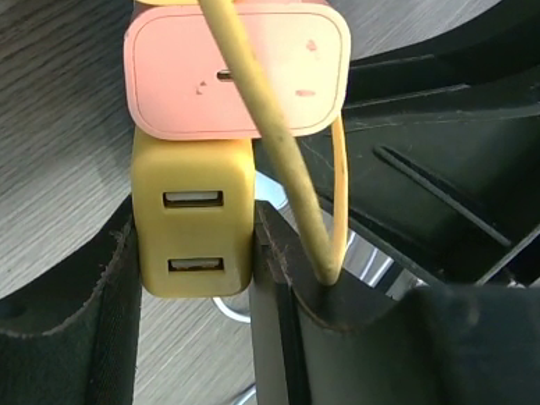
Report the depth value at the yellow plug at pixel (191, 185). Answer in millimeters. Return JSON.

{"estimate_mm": 112}

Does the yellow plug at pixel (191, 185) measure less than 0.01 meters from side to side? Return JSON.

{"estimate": false}

